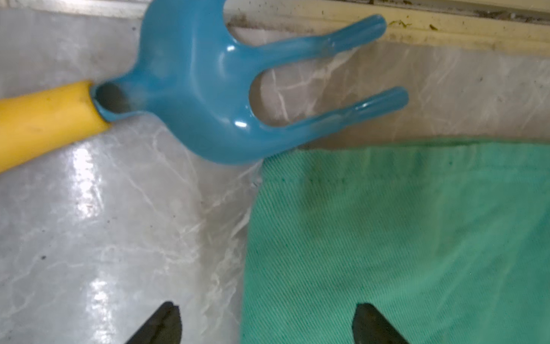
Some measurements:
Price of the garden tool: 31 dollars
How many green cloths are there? One
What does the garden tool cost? The garden tool costs 31 dollars.
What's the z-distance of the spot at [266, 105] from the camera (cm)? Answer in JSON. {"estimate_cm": 11.5}
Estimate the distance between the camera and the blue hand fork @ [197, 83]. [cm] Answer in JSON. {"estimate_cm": 9.5}
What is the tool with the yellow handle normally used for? Digging or loosening soil
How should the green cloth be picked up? Pinch an edge or corner and lift gently
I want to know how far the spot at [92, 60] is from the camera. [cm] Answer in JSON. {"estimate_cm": 9.5}
